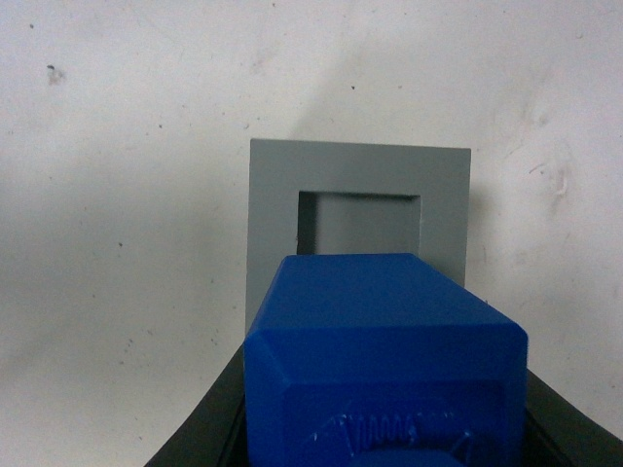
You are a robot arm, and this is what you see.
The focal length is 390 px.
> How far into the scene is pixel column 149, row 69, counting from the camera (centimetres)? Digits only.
22.6
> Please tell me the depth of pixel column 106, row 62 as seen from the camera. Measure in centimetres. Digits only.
22.5
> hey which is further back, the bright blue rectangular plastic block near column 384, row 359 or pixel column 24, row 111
pixel column 24, row 111
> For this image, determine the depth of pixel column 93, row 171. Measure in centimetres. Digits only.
22.6
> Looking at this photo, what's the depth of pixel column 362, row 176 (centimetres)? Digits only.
15.4
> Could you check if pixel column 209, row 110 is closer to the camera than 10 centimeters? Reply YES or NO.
NO
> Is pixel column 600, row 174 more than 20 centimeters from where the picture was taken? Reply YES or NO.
YES
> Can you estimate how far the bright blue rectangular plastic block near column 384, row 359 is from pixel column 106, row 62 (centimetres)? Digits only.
24.4
